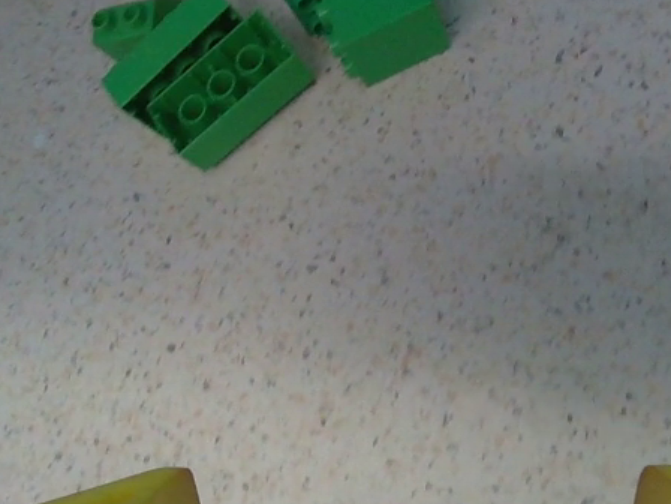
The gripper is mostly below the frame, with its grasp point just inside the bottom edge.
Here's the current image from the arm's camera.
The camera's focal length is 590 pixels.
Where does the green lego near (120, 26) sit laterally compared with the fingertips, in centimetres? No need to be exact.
Left by 13 centimetres
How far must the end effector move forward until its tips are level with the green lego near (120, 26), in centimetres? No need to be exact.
~21 centimetres
